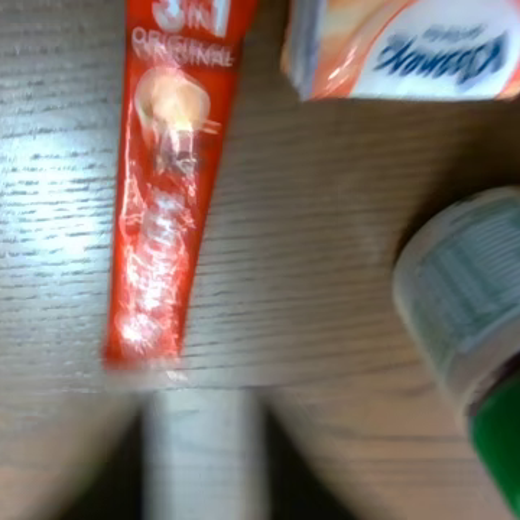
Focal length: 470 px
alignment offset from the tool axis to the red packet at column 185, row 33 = Left: 0.3 centimeters, up: 7.4 centimeters.
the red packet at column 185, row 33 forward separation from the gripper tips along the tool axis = 5.8 centimeters.
